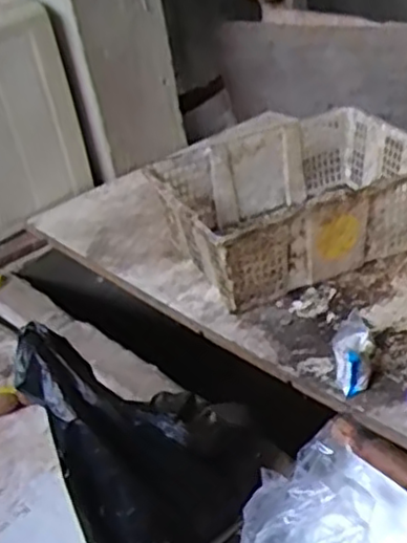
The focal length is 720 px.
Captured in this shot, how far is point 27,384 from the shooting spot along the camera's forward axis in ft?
2.73

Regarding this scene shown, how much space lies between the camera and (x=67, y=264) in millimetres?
1555

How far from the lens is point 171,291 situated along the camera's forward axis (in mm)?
1348

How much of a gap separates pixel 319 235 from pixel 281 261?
3.10 inches

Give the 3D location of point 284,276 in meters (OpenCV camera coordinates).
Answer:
(0.144, 0.010, 1.268)

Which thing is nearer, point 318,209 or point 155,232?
point 318,209

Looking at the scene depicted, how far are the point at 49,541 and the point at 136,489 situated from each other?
7.60 inches

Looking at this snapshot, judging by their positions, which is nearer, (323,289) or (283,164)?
(323,289)

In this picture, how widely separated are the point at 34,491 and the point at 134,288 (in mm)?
475

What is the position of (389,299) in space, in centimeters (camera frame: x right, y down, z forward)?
(32.1, 4.8, 122.7)

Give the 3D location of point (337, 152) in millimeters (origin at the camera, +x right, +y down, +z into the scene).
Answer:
(285, -247, 1564)

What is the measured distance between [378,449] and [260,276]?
0.73 metres

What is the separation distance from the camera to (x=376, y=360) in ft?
3.59

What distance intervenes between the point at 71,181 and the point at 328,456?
1272 mm

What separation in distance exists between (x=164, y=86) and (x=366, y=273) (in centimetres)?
71.8

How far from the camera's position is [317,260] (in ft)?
4.17

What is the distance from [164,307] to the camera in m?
1.31

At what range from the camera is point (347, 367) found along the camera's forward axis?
102.2 cm

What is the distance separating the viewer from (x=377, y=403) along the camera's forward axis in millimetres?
1015

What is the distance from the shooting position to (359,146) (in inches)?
60.34
